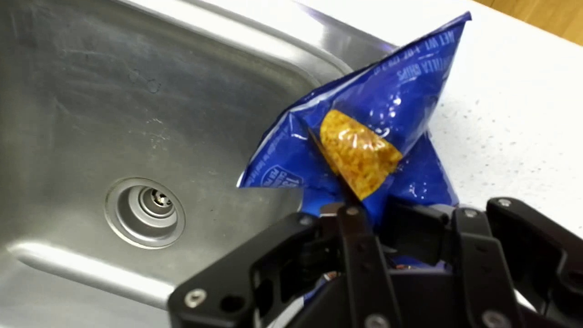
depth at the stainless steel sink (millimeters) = 411
